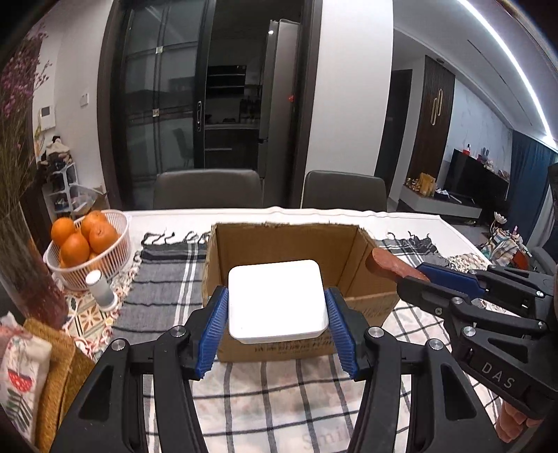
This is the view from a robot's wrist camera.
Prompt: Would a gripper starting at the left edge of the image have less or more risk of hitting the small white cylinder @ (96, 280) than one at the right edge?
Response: More

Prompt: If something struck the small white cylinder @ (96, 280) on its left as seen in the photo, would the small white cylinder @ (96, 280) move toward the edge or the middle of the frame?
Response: The middle

